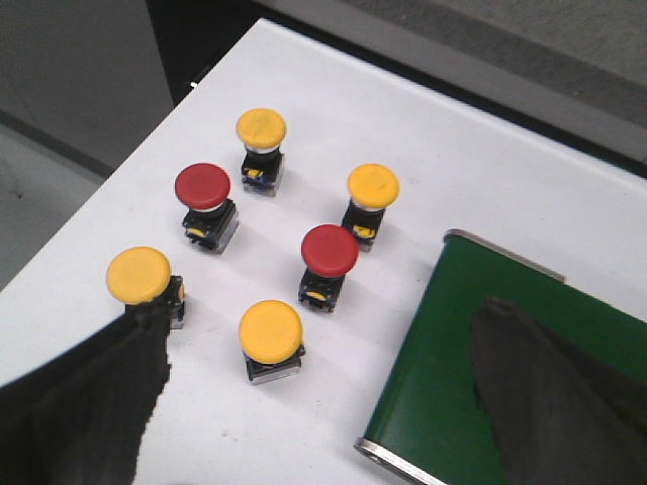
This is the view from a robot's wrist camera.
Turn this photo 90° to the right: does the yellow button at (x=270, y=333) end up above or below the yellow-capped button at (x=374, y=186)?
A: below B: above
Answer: B
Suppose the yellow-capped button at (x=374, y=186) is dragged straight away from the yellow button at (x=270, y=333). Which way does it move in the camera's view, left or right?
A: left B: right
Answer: B
